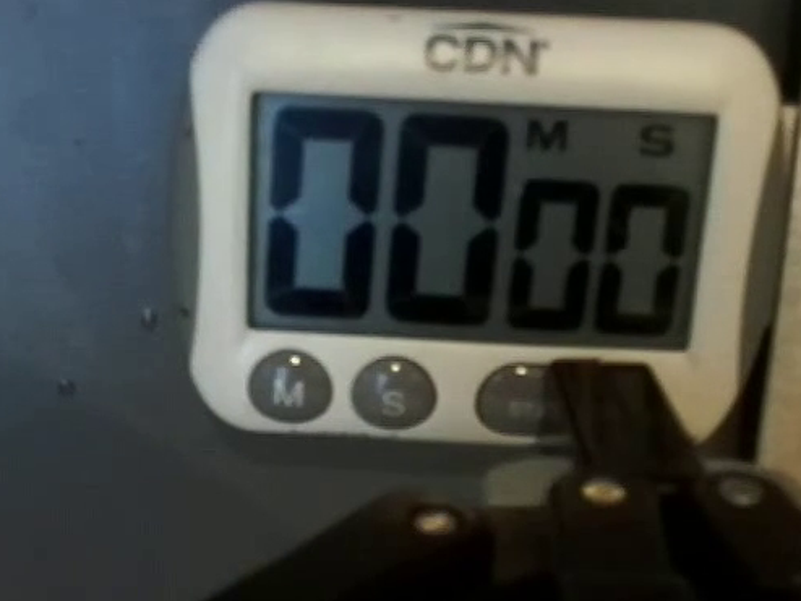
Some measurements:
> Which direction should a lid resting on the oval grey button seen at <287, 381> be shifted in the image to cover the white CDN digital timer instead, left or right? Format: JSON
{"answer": "right"}
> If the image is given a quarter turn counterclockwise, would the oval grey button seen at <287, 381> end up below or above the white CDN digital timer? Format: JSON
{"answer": "below"}
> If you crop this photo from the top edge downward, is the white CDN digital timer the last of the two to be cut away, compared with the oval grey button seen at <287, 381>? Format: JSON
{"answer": "no"}
